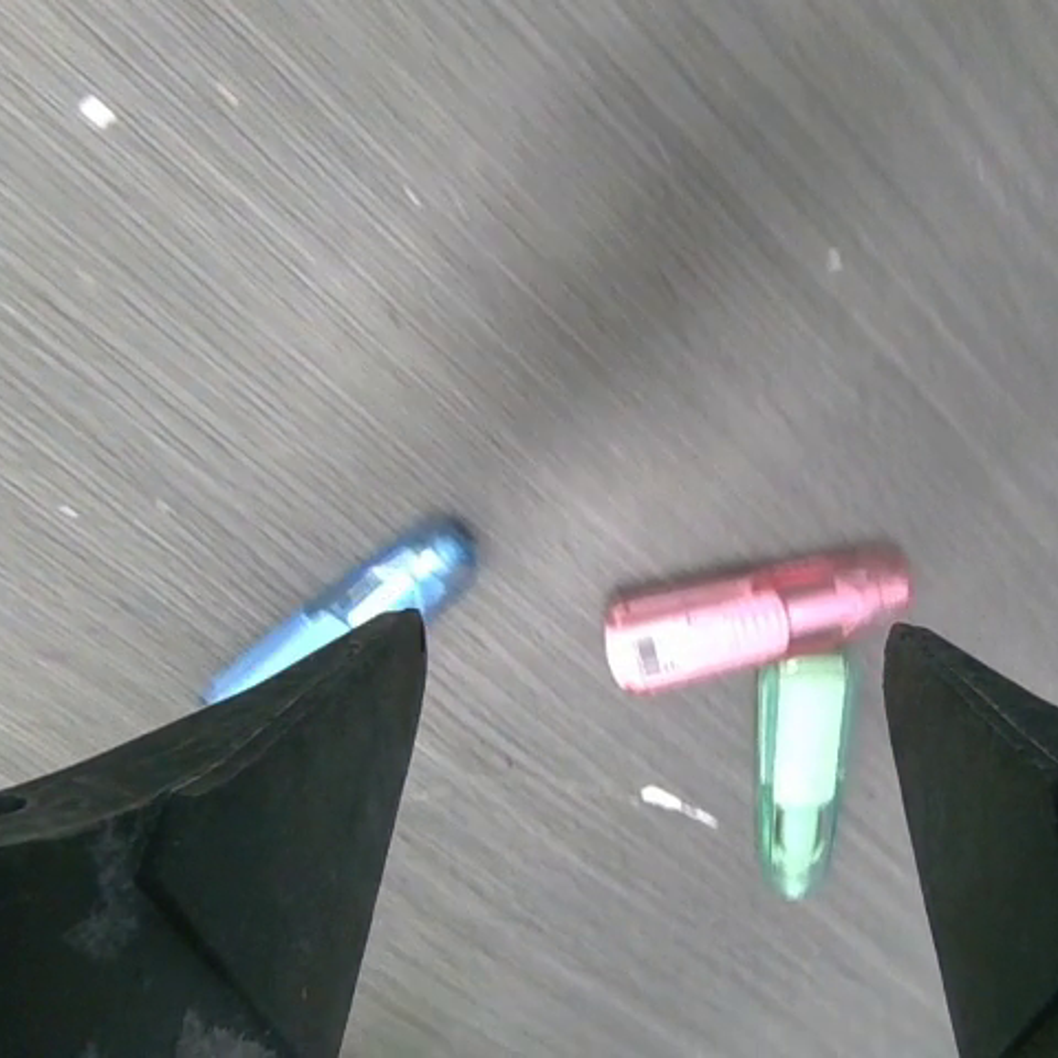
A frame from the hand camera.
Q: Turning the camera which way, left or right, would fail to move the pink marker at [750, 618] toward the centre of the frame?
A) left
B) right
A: A)
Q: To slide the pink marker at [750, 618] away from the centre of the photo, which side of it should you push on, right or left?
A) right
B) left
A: B)
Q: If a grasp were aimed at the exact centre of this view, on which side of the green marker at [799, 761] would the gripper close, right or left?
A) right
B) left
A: B)
